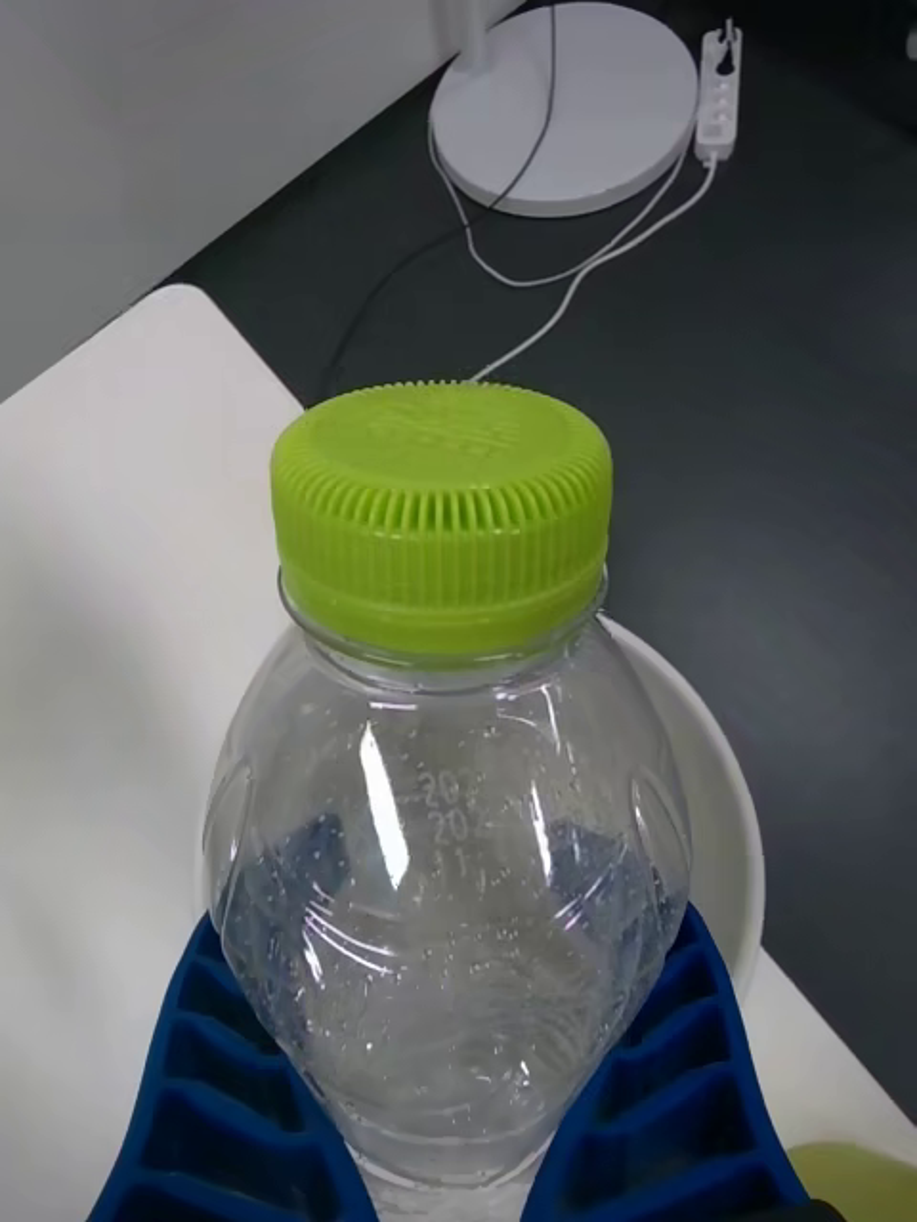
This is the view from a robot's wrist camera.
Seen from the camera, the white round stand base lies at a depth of 1597 millimetres.
